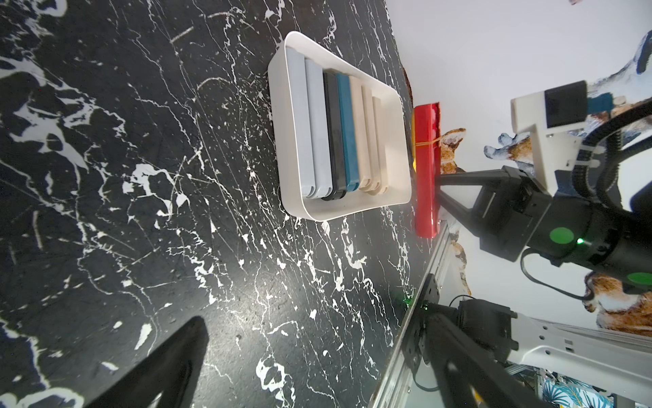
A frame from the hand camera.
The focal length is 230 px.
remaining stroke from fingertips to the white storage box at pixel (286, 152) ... 165 mm.
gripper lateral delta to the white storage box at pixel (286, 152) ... 32 mm left.
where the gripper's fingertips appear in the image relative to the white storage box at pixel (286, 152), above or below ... Below.
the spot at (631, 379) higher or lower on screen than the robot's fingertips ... Lower.
